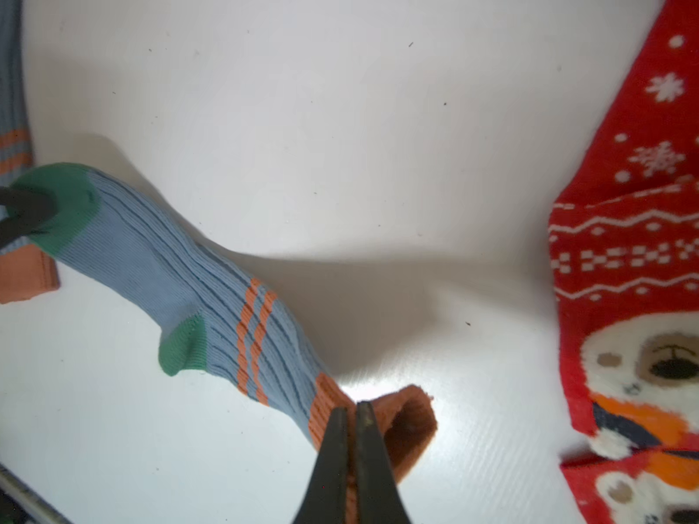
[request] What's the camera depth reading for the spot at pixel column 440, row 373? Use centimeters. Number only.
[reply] 16.5
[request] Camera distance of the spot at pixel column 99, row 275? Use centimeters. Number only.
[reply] 21.2
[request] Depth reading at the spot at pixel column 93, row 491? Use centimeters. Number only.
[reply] 24.9
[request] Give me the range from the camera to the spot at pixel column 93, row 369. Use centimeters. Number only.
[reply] 23.3
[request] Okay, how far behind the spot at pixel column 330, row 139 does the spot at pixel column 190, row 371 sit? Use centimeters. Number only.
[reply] 3.8
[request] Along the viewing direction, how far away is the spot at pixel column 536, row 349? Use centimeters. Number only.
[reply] 15.2
